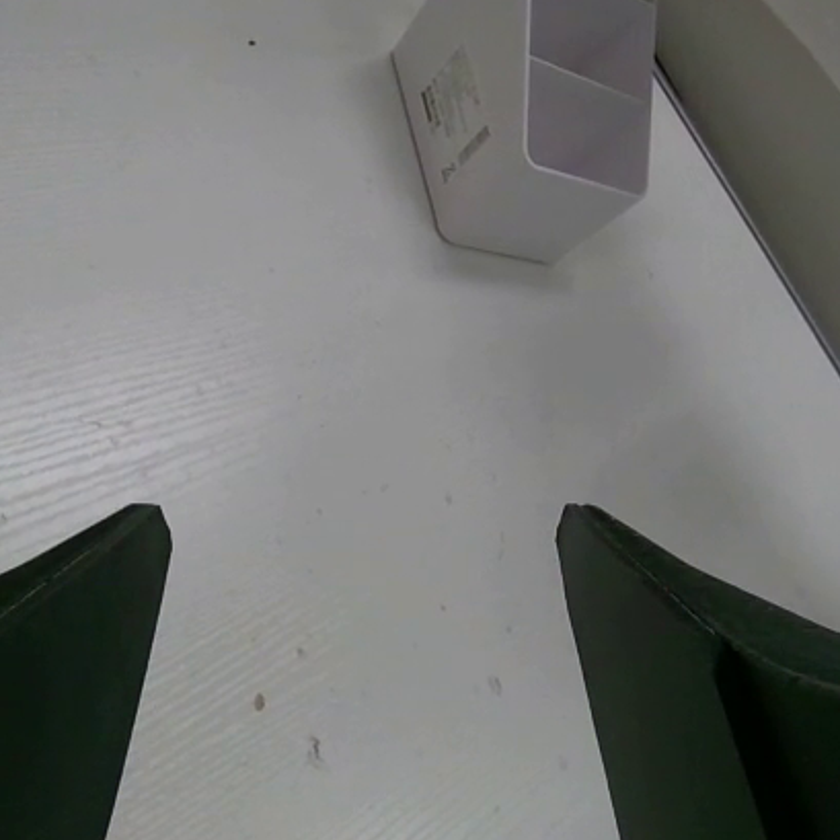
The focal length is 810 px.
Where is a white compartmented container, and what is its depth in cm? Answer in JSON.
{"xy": [524, 56], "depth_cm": 38.3}
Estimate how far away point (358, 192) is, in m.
0.417
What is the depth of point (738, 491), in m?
0.505
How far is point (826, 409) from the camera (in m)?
0.617
